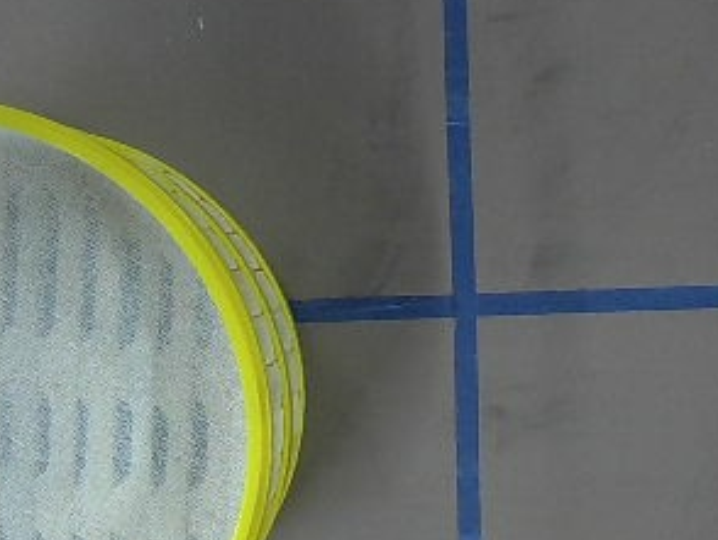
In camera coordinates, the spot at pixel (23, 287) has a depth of 0.40 metres.
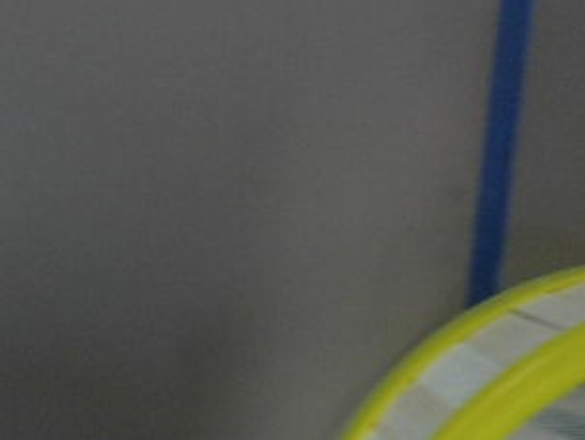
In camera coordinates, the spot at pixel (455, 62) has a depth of 0.27 metres.
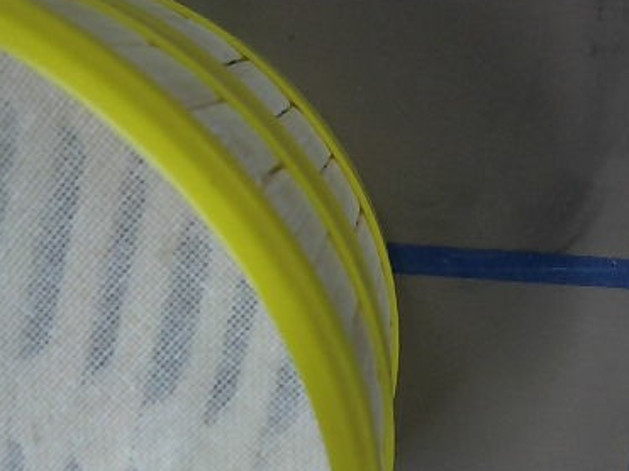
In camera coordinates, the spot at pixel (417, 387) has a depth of 0.26 metres.
